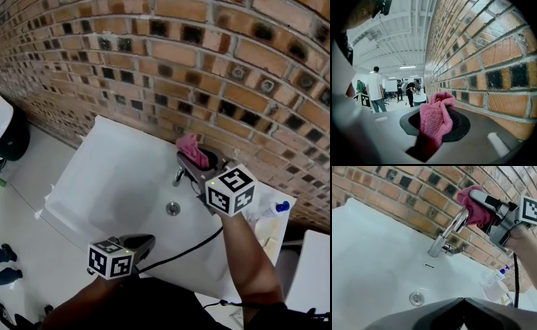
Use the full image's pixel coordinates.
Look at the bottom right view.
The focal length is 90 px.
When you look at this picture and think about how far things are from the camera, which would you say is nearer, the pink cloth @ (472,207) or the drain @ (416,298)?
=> The pink cloth.
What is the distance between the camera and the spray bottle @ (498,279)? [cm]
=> About 37.8 centimeters.
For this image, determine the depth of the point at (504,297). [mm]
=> About 349 millimeters.
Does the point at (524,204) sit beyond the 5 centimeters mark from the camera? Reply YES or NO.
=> YES.
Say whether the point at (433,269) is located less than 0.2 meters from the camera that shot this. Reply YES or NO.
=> NO.
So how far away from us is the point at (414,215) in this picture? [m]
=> About 0.403 meters.
